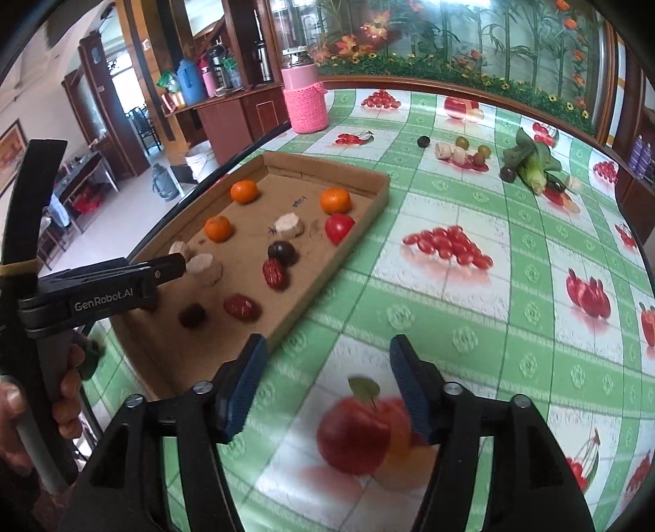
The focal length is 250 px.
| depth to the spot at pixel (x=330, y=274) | 216 mm |
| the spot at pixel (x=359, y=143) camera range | 393 mm |
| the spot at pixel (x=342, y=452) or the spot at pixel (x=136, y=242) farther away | the spot at pixel (x=136, y=242) |
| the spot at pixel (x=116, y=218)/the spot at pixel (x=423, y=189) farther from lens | the spot at pixel (x=116, y=218) |
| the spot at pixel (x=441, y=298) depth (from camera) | 199 mm |
